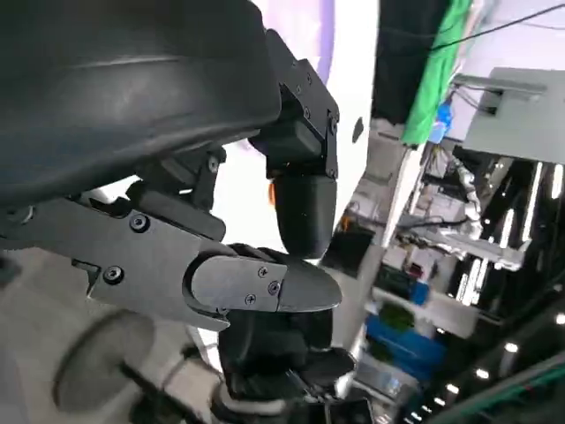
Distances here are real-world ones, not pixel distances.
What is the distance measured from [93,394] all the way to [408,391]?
15.383 ft

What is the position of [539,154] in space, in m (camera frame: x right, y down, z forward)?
(0.935, -0.220, 1.271)

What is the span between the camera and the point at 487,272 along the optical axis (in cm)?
474.6

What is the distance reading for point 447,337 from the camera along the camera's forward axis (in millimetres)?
4758

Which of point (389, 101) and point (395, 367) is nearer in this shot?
point (389, 101)

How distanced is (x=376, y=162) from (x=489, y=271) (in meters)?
4.35

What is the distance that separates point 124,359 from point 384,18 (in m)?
1.41

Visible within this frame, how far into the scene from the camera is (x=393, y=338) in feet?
16.41

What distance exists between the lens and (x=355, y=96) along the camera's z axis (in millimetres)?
616

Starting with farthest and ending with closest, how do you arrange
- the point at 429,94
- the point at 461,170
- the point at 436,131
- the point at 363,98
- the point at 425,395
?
the point at 425,395
the point at 461,170
the point at 436,131
the point at 429,94
the point at 363,98

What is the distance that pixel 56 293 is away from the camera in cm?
95.6

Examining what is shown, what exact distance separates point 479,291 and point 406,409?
191.6cm

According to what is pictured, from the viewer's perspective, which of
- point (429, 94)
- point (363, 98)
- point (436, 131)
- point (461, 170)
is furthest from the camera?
point (461, 170)

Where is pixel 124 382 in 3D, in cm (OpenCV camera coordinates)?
(-63.8, 67.0, 135.5)

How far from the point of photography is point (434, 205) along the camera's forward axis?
156.48 inches

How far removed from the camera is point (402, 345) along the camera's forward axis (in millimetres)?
4947

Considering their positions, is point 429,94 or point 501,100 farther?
point 501,100

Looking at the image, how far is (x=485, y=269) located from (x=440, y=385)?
1700mm

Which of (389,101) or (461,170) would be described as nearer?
(389,101)

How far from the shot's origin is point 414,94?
3.170ft

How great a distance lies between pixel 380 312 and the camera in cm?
509.9

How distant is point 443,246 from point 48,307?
2307mm

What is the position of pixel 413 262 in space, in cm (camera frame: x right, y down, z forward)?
(184.5, 72.4, 507.1)
